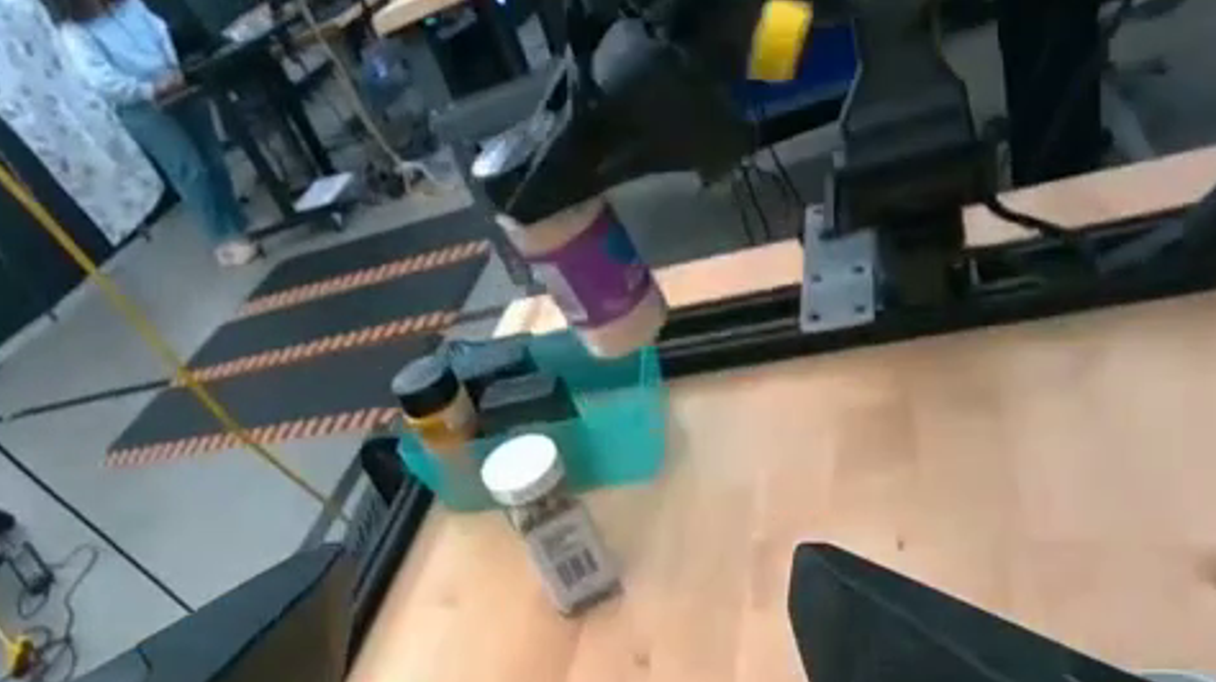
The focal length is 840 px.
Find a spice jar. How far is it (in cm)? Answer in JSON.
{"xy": [522, 473], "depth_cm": 45.7}
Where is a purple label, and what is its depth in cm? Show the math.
Position in the image: (596, 275)
Edge pixels: (555, 299), (635, 248)
Span in the image = sqrt((635 - 555)^2 + (299 - 248)^2) = 95 px
Actual span: about 4.4 cm
Distance = focal length * actual span / span in the image = 840 * 4.4 / 95 = 38.9 cm
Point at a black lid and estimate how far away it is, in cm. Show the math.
Position in the image: (424, 383)
Edge pixels: (398, 399), (453, 372)
Span in the image = sqrt((453 - 398)^2 + (399 - 372)^2) = 61 px
Actual span: about 4.2 cm
Distance = focal length * actual span / span in the image = 840 * 4.2 / 61 = 57.8 cm
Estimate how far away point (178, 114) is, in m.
4.22
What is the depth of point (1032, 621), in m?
0.39
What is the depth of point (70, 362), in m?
4.41
